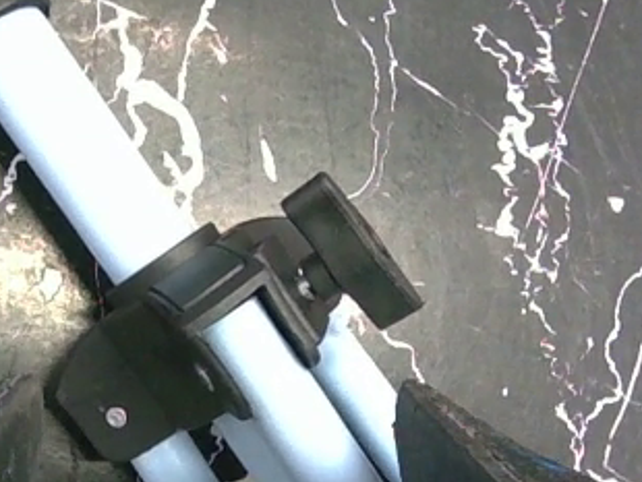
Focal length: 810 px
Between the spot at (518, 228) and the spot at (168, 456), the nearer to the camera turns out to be the spot at (168, 456).
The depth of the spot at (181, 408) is 6.1 inches.
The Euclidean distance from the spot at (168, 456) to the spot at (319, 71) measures 4.0 inches.
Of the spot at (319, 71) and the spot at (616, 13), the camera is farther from the spot at (616, 13).
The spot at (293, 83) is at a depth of 8.0 inches.
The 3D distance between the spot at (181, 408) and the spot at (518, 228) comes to 4.3 inches.
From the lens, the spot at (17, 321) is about 6.7 inches away.
